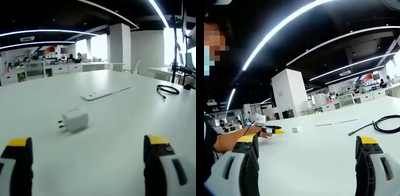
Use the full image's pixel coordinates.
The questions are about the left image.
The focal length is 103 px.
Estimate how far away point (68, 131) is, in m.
0.205
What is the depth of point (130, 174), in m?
0.100
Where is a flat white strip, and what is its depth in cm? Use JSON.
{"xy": [105, 92], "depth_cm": 43.0}
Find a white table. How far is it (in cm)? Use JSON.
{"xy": [122, 134], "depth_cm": 18.8}
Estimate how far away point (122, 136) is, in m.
0.182
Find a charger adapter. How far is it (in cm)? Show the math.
Pixel: (75, 119)
Endpoints: (64, 123), (88, 116)
Span in pixels = √((88 - 64)² + (123 - 116)²) = 25 px
Real span ≈ 5.1 cm
Depth = focal length · real span / span in pixels = 103 · 5.1 / 25 = 21.0 cm
